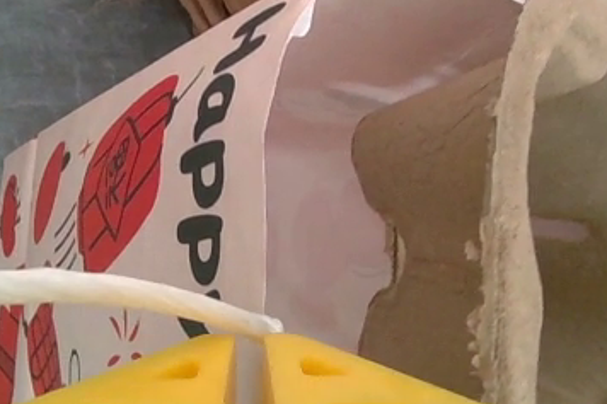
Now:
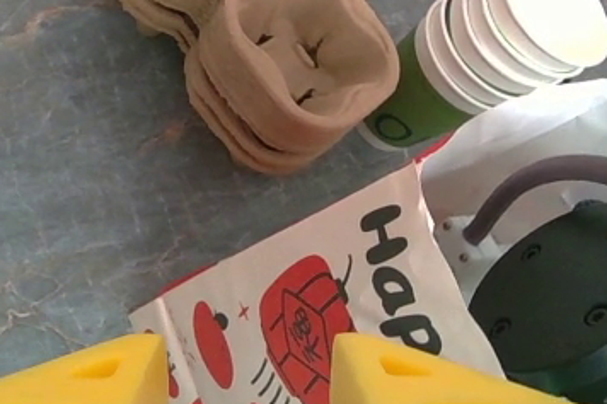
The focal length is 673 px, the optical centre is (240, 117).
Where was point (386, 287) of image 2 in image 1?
moved
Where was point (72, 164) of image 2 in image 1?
[13, 7]
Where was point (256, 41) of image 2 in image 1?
out of view
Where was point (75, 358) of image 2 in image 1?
on the gripper
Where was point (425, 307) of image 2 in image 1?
moved
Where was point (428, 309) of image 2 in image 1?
moved
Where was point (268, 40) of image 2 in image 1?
out of view
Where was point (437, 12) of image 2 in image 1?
out of view
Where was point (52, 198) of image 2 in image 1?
out of view
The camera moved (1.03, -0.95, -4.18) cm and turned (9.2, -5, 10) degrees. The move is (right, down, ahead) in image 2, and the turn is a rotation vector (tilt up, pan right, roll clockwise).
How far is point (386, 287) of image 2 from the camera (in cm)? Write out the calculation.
Same point in image 1: it moved, so can't triangulate
Depth ≈ 18.8 cm
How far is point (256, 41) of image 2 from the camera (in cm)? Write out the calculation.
Same point in image 1: out of view, so can't triangulate
Depth ≈ 41.9 cm
